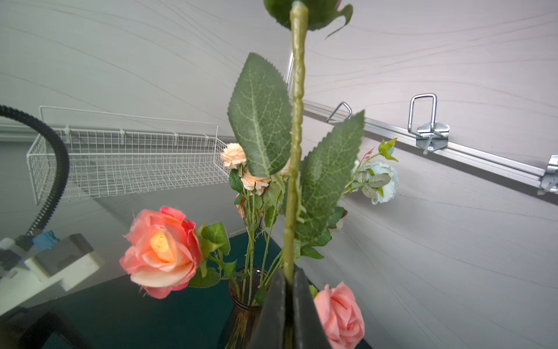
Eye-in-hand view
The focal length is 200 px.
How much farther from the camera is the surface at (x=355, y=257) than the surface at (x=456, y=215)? Approx. 18.1 cm
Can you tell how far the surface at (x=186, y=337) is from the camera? Approx. 49.4 cm
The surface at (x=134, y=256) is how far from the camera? Approx. 17.6 cm
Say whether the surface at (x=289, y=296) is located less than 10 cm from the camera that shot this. Yes
